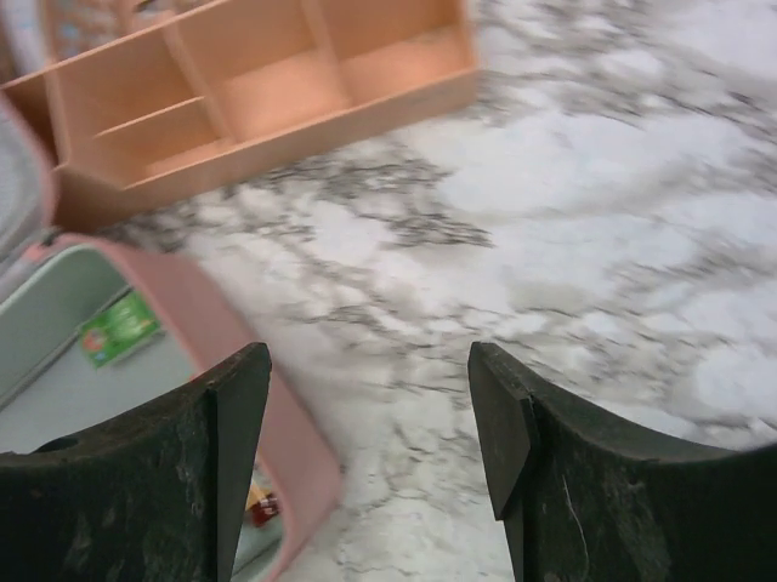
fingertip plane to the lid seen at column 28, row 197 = 12.9 centimeters
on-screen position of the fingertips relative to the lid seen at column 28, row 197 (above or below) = Below
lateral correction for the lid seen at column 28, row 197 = Left
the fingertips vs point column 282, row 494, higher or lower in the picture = Higher
